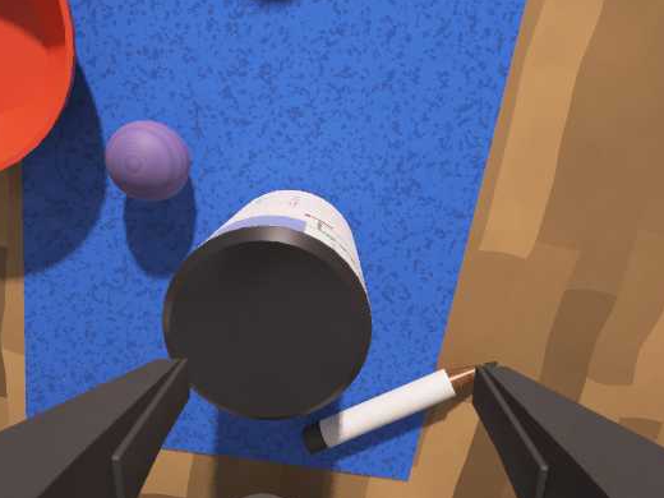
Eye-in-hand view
> Tell me the distance between the can at <271, 309> and point <490, 61>. Measure in centimetres. No need to be exact.
18 cm.
> Identify the one closer to the camera: the ball at <147, 161> or the can at <271, 309>.
The can.
> From where this photo was taken, how far away is point <456, 30>? Measure in centimetres. No need to be exact.
24 cm.
> So how far away from us is the marker at <387, 407> in this picture? Measure in centimetres. No need to be exact.
27 cm.
> Give the depth of point <318, 457> relative to the camera. Measure in centimetres. No need to be exact.
30 cm.
> please estimate depth for point <490, 61>
Measure in centimetres. No need to be exact.
24 cm.
